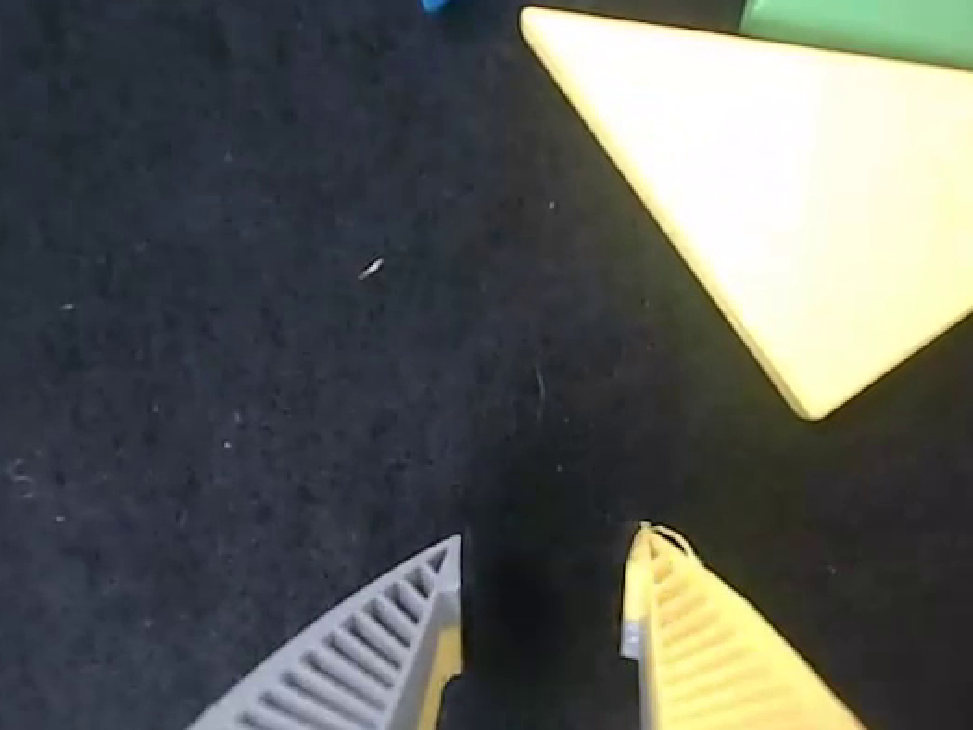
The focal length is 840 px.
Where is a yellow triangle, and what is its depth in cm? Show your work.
Location: (814, 186)
Opposite edges: (780, 389), (829, 52)
Span in pixels = √((829 − 780)² + (389 − 52)²) = 341 px
Real span ≈ 4.4 cm
Distance = focal length × real span ÷ span in pixels = 840 × 4.4 ÷ 341 = 10.8 cm
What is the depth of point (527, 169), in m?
0.122
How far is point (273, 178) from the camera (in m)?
0.125
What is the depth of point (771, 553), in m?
0.125
